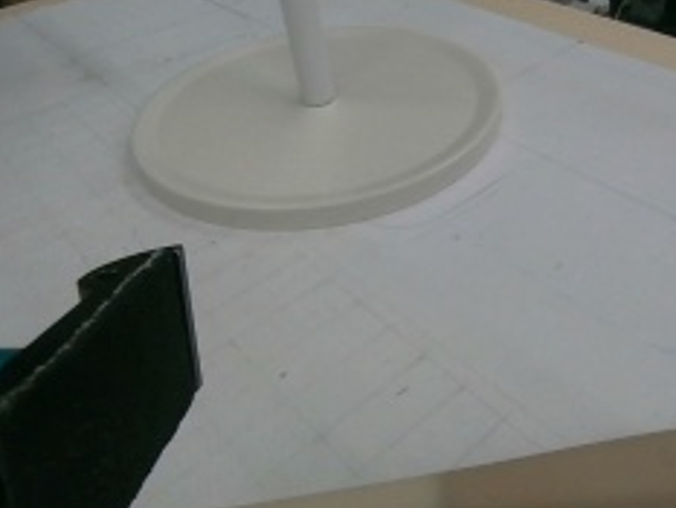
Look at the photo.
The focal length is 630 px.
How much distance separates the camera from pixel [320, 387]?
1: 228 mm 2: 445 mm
1
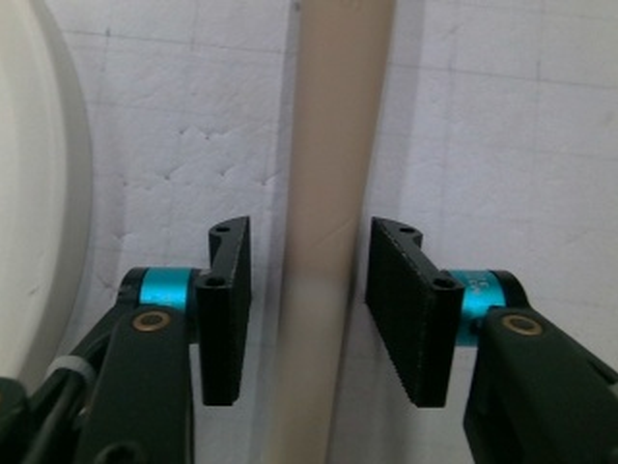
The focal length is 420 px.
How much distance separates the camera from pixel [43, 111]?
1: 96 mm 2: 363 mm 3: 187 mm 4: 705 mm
1
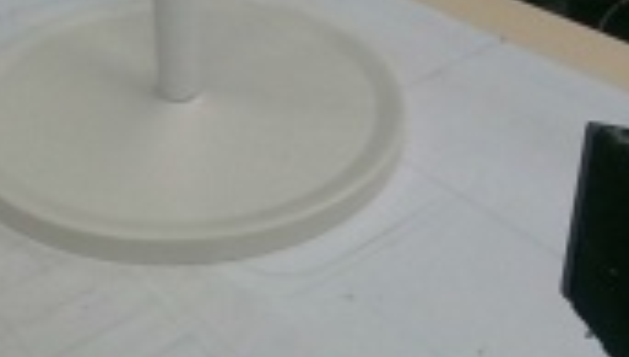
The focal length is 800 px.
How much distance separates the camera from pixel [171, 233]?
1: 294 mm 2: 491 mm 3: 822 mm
1
